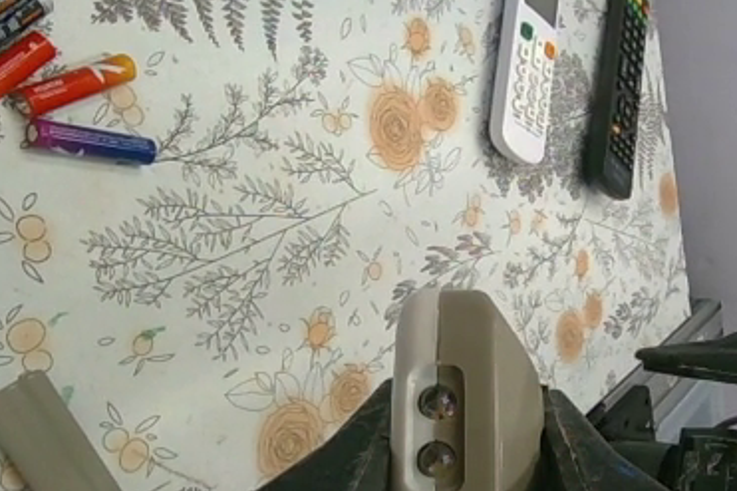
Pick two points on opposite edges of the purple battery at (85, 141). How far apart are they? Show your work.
True size ≈ 4.3 cm
Edges: (26, 131), (155, 154)
Size in pixels = sqrt((155 - 26)^2 + (154 - 131)^2) = 131 px
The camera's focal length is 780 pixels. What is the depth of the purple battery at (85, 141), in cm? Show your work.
Distance from the camera = focal length * true size / size in pixels = 780 * 4.3 / 131 = 25.6 cm
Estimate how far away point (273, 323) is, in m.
0.348
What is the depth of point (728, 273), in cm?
78.0
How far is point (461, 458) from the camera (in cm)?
10.3
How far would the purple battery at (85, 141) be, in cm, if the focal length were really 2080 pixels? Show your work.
Distance from the camera = focal length * true size / size in pixels = 2080 * 4.3 / 131 = 68.3 cm
